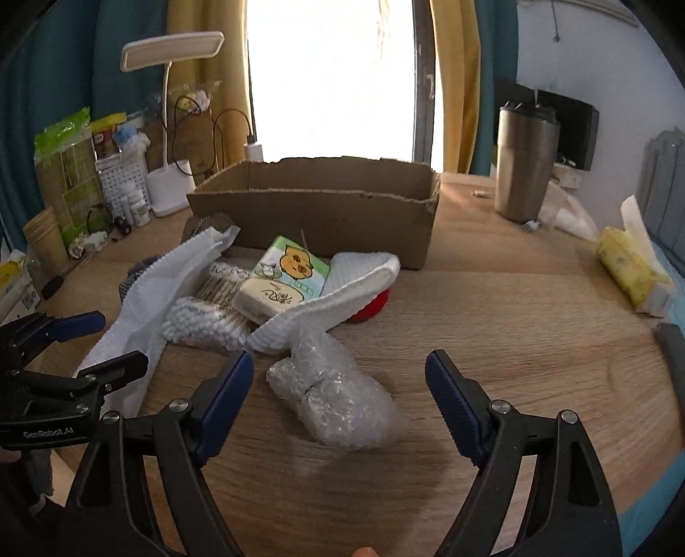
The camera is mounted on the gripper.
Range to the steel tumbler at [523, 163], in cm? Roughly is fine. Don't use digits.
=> Twenty-five centimetres.
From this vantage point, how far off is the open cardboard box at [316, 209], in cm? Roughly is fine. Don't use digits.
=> Twenty-one centimetres.
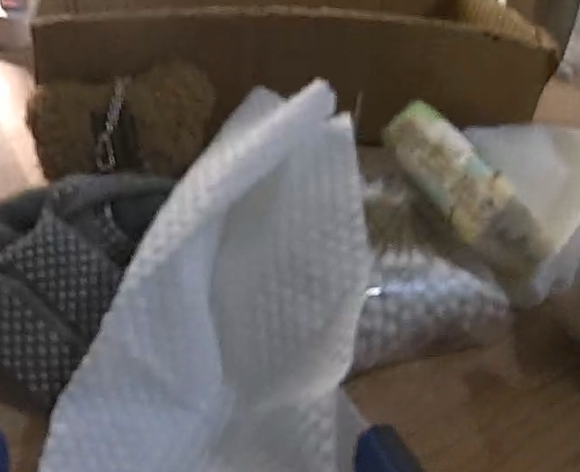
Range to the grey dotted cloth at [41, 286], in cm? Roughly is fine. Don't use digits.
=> Fourteen centimetres.
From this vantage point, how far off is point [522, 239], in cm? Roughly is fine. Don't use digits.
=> Seventeen centimetres.
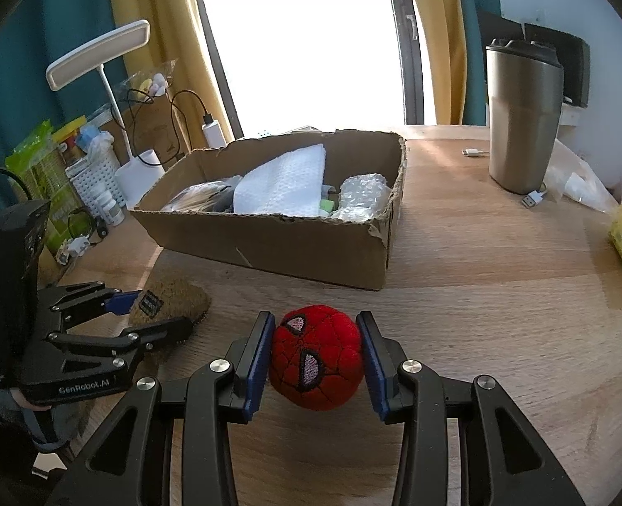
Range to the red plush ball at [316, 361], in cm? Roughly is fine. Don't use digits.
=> Nine centimetres.
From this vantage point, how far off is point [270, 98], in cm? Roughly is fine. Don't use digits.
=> One hundred seven centimetres.
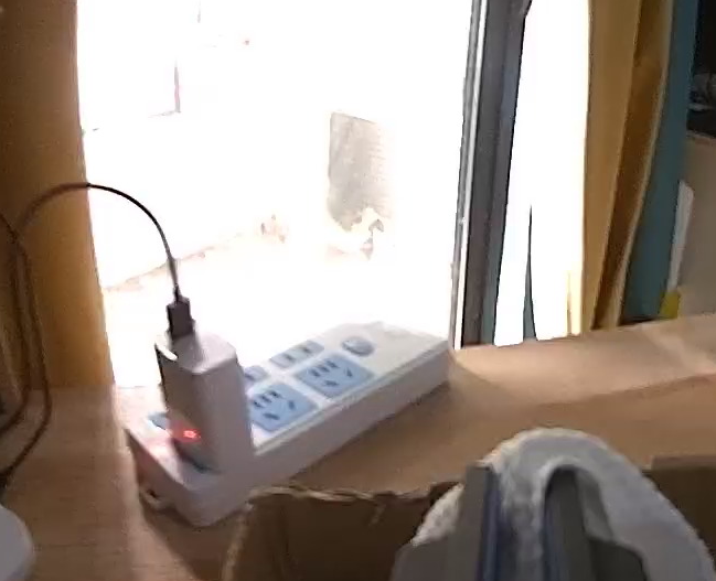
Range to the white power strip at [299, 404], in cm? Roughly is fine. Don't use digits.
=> Thirty-five centimetres.
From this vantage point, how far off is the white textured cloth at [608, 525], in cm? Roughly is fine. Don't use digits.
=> Ten centimetres.
